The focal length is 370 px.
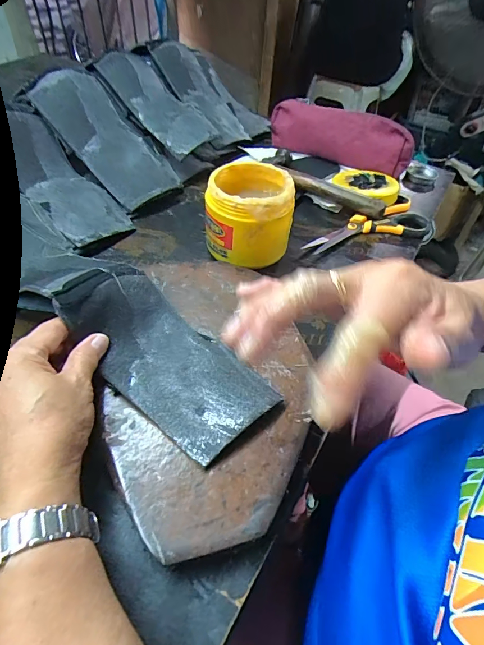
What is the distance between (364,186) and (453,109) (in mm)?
1619

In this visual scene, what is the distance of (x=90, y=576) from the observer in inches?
7.34

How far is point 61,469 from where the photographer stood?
0.684 ft

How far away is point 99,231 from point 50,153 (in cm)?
12.9

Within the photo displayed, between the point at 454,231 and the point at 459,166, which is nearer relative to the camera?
the point at 459,166

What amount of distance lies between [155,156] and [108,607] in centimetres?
48.9

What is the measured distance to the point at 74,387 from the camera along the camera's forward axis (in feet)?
0.802

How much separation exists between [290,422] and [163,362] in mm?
109

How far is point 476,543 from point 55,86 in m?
0.583

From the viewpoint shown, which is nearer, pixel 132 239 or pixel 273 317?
pixel 273 317

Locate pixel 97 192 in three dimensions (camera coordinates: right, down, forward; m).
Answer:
(-0.179, -0.161, 0.465)

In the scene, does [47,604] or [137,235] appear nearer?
[47,604]

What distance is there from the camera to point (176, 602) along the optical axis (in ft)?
0.719

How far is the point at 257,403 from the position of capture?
27.6 cm

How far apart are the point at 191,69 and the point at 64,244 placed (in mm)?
410

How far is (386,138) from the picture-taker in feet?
1.807

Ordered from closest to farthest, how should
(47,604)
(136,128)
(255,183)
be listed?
1. (47,604)
2. (255,183)
3. (136,128)

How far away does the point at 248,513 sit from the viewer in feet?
0.775

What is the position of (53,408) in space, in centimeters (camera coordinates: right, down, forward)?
(-11.2, 5.1, 22.3)

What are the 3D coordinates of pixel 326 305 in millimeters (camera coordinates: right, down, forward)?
(42, -8, 188)

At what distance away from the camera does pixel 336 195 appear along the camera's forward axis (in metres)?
0.501

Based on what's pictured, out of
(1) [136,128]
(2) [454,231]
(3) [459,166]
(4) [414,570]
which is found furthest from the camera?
(2) [454,231]

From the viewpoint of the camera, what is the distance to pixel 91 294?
298 mm
